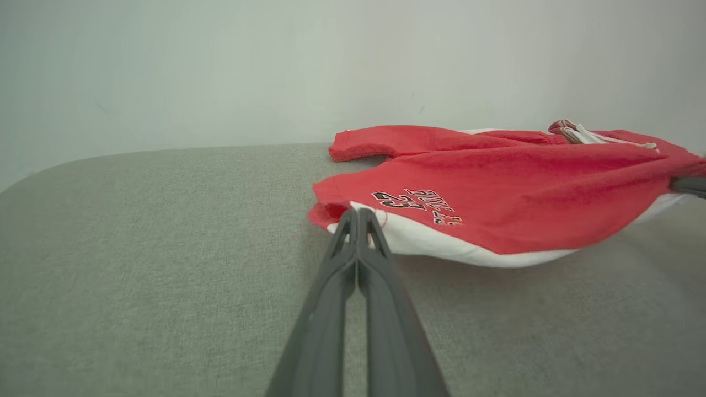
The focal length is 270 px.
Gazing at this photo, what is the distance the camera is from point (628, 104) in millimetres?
664

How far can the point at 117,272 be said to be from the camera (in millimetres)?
178

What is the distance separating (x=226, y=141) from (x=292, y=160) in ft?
0.755

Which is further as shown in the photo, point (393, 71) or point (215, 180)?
point (393, 71)

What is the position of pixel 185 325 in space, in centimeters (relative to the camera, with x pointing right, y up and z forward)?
(-9.5, -7.8, 15.3)

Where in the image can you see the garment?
(496, 198)

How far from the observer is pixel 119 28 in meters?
0.368

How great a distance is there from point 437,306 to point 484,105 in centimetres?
53.4

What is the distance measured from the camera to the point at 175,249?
7.69 inches

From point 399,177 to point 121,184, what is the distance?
0.906 ft

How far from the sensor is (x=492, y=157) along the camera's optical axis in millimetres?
256

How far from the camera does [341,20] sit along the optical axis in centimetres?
42.9

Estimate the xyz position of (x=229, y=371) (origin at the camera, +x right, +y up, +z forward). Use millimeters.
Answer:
(-61, -94, 136)

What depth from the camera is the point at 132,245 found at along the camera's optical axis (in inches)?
7.75

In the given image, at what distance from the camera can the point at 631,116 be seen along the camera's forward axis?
685 mm

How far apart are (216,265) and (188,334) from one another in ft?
0.156

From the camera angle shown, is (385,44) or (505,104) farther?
(505,104)

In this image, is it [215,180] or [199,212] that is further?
[215,180]
